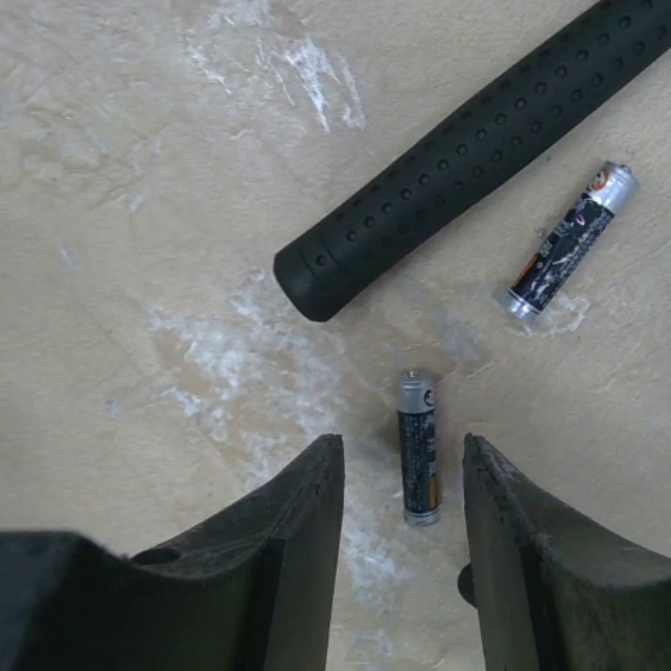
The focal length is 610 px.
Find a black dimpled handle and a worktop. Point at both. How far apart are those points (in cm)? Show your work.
Black dimpled handle: pixel (492, 133), depth ≈ 13.3 cm
Worktop: pixel (17, 210), depth ≈ 16.0 cm
Offset in the image plane ≈ 12.3 cm
Depth offset = 16.0 - 13.3 = 2.7 cm
Total distance = sqrt(offset in the image plane^2 + depth offset^2) = sqrt(12.3^2 + 2.7^2) = 12.6 cm
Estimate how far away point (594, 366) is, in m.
0.160
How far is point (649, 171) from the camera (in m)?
0.147
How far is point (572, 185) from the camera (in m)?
0.149
